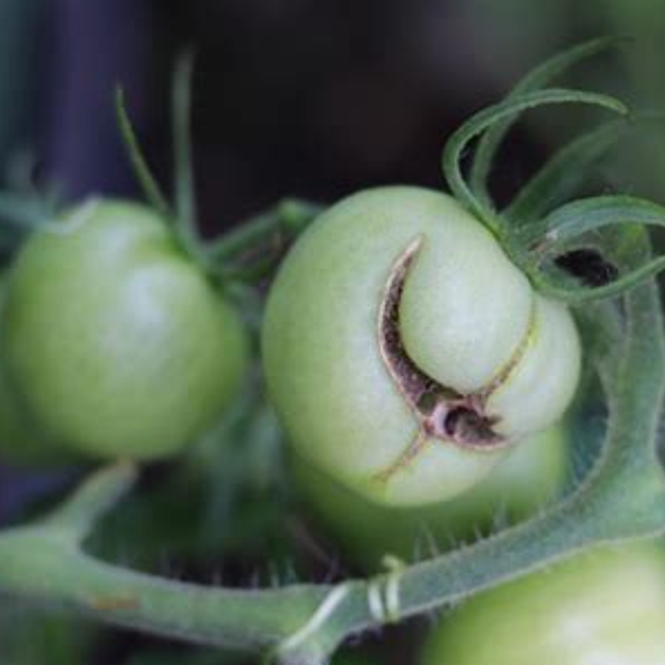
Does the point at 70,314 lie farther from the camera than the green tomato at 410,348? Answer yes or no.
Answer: Yes.
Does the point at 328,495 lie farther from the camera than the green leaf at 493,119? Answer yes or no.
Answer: Yes.
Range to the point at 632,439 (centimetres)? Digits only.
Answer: 42
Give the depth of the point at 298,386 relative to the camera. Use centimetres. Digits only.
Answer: 40
